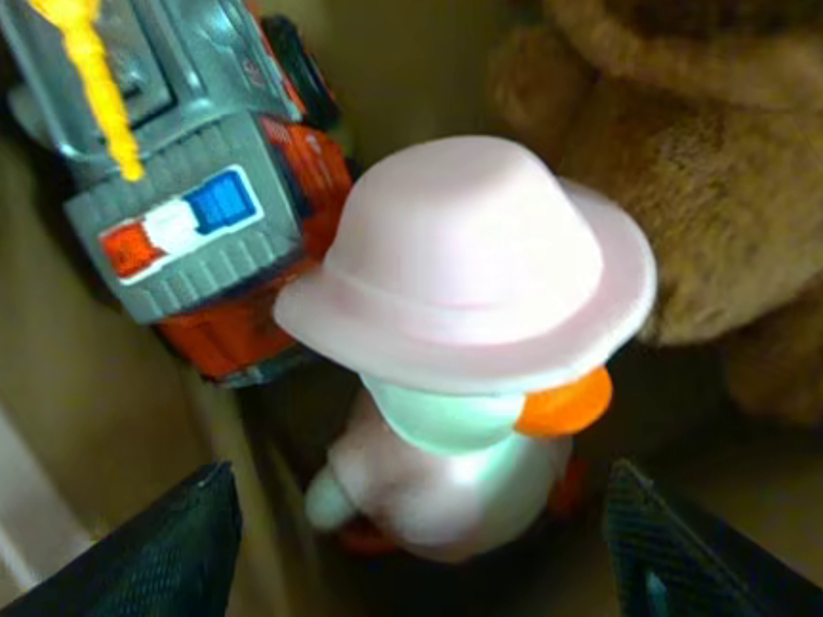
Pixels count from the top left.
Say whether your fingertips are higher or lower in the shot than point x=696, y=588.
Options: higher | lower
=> higher
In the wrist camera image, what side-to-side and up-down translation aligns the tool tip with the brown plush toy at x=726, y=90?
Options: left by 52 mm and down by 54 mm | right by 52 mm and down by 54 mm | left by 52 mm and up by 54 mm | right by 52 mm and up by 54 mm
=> right by 52 mm and up by 54 mm
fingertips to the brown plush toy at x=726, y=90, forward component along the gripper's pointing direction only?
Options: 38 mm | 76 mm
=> 38 mm
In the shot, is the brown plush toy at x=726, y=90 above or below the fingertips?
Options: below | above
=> above
